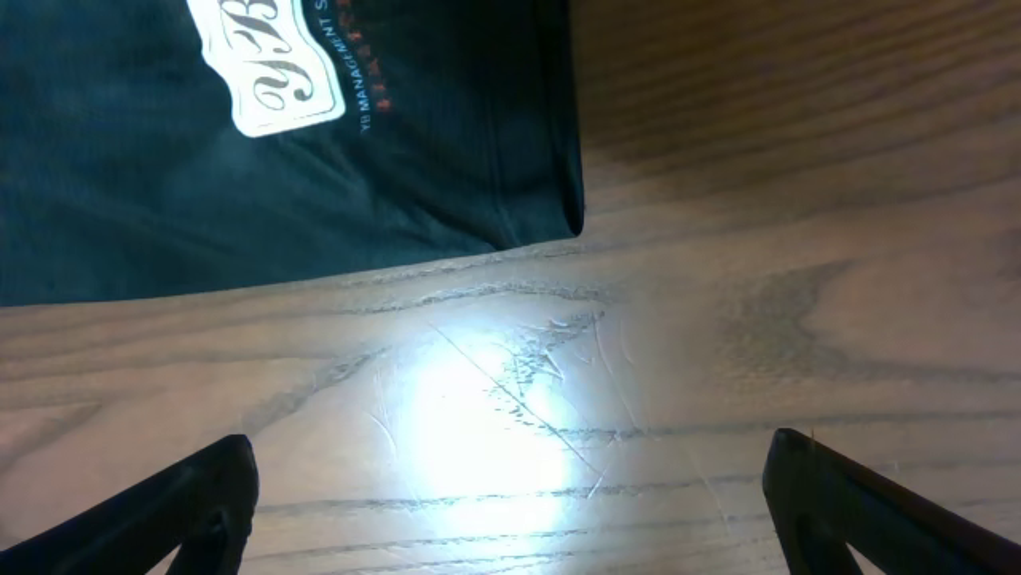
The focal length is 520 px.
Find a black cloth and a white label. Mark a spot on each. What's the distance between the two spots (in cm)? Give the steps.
Black cloth: at (161, 206), depth ≈ 17.9 cm
White label: at (264, 53), depth ≈ 16.3 cm
Gap in the image plane ≈ 6.3 cm
Depth gap = 17.9 − 16.3 = 1.6 cm
Straight-line distance = √(gap in the image plane² + depth gap²) = √(6.3² + 1.6²) = 6.5 cm
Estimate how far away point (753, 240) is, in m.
0.164
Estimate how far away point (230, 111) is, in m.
0.169
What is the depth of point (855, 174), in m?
0.157
